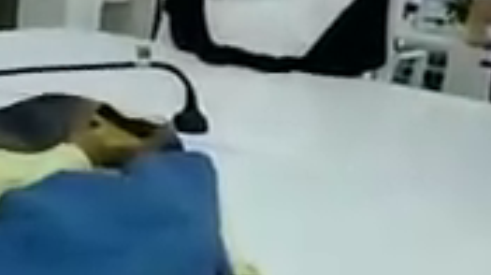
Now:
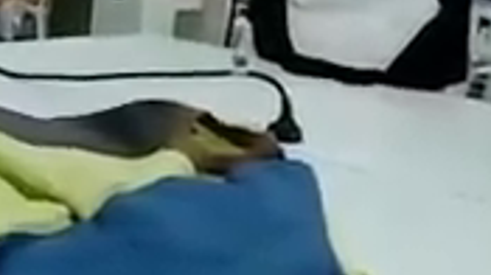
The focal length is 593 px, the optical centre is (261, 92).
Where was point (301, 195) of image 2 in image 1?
[196, 186]
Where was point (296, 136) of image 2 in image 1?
[201, 126]
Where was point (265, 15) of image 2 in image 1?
[182, 5]
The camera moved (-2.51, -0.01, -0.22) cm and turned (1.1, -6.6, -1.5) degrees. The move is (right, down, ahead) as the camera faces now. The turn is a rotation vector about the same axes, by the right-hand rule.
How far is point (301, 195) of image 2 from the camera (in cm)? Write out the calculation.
Same point in image 1: (196, 186)
Lens distortion: small
Without the rotation = (196, 186) rotated by (-1.1, 6.6, 1.5) degrees = (262, 196)
Parallax in x = 262 − 301 = -39 px
Pixels from centre = 262 − 261 = 1 px
Depth = (focal length × move right − pixels from centre × move ahead) / parallax = (593 × (-2.51) − 1 × (-0.22)) / (-39) = (-1488.43 − (-0.22)) / (-39) = -1488.21 / (-39) = 38.2 cm
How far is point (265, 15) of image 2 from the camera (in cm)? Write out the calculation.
Same point in image 1: (182, 5)
Lens distortion: small
Without the rotation = (182, 5) rotated by (-1.1, 6.6, 1.5) degrees = (253, 16)
Parallax in x = 253 − 265 = -12 px
Pixels from centre = 253 − 261 = -8 px
Depth = (focal length × move right − pixels from centre × move ahead) / parallax = (593 × (-2.51) − (-8) × (-0.22)) / (-12) = (-1488.43 − 1.76) / (-12) = -1490.19 / (-12) = 124.2 cm
